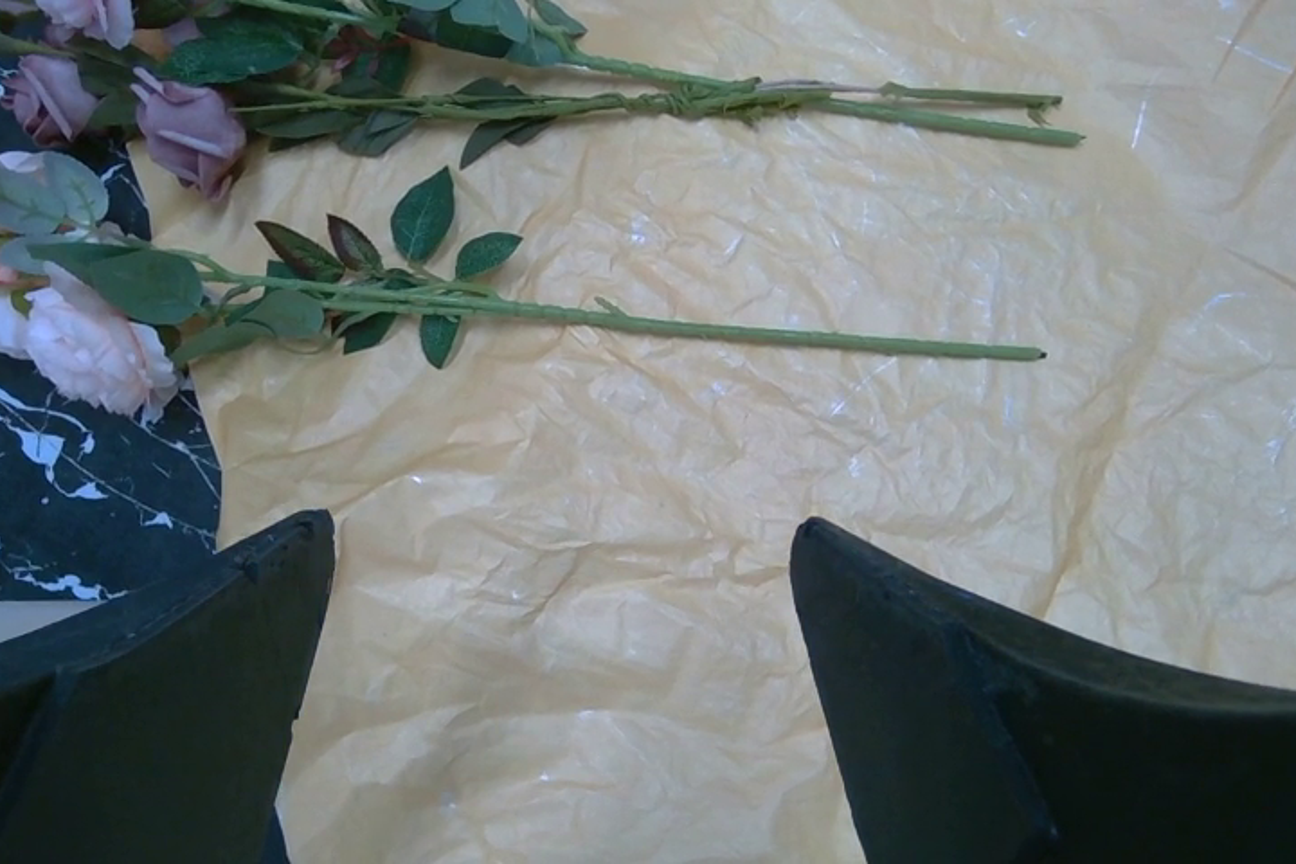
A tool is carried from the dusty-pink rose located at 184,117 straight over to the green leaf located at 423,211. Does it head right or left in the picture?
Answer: right
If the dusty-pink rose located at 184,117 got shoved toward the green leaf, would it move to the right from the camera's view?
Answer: yes
